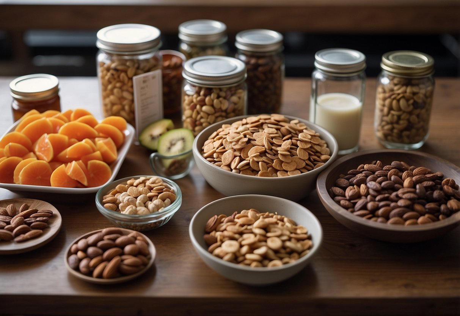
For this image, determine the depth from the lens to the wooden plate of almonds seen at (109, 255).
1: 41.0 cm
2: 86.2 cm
2

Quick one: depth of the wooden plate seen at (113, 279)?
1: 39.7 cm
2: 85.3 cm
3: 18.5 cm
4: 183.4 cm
2

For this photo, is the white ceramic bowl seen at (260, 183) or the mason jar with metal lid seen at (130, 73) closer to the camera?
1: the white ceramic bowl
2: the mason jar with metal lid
1

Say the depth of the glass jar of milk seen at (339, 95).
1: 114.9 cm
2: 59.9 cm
1

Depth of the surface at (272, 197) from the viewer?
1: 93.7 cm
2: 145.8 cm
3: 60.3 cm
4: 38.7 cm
1

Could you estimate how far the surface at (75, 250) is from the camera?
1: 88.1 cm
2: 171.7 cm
1

